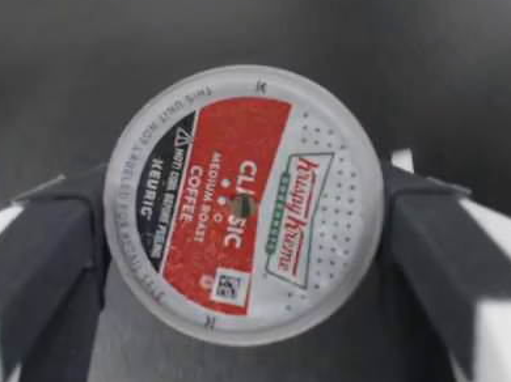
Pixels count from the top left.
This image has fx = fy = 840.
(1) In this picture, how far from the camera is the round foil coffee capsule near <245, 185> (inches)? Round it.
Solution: About 4 inches.
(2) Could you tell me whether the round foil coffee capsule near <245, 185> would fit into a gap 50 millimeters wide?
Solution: yep
